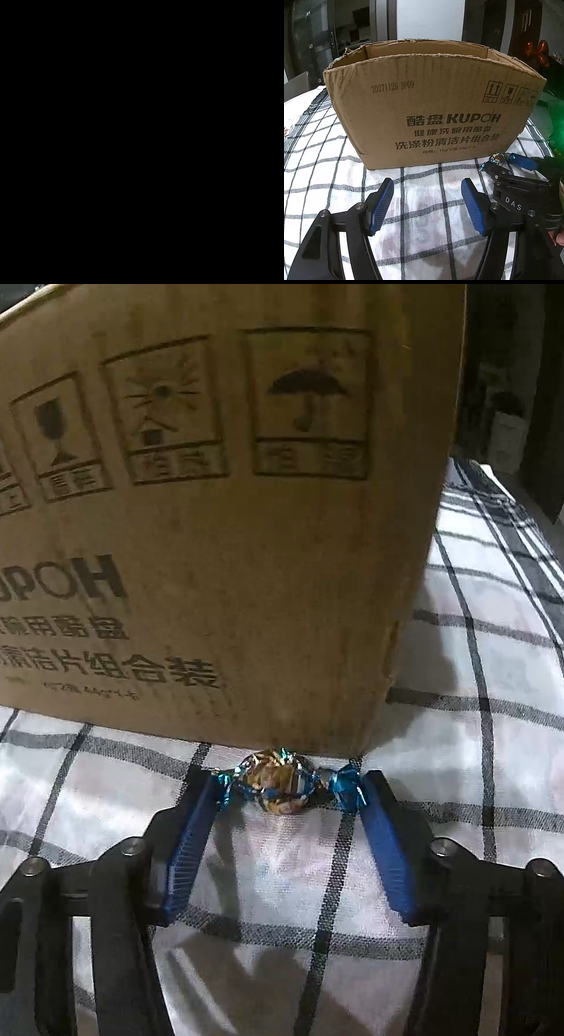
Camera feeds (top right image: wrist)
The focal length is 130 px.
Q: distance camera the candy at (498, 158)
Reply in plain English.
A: The range from the camera to the candy at (498, 158) is 18cm.
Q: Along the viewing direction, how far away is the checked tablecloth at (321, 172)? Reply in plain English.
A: The z-distance from the camera to the checked tablecloth at (321, 172) is 18cm.
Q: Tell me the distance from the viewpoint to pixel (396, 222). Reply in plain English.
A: Pixel (396, 222) appears at a camera distance of 14cm.
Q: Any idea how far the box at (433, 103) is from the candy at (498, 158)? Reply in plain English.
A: The 3D distance between the box at (433, 103) and the candy at (498, 158) comes to 14cm.
